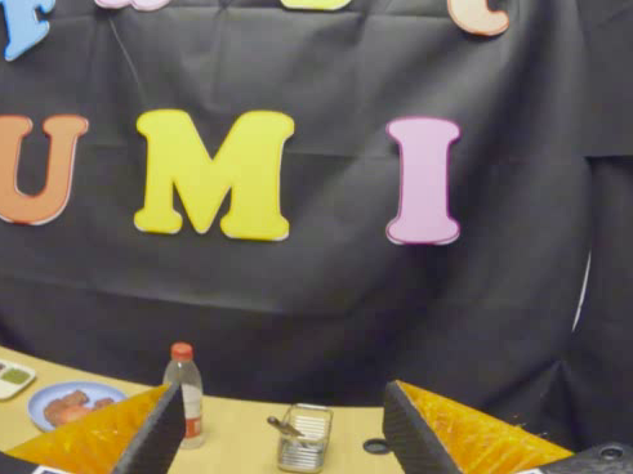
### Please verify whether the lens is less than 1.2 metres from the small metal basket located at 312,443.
Yep

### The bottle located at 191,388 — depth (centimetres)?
Looks like 59.7 centimetres.

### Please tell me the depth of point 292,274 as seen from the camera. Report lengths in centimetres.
Looks like 89.8 centimetres.

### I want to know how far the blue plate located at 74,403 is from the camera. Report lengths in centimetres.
It's about 62.1 centimetres away.

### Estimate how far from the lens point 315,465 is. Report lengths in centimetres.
Its depth is about 55.1 centimetres.

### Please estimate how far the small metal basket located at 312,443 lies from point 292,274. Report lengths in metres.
About 0.429 metres apart.

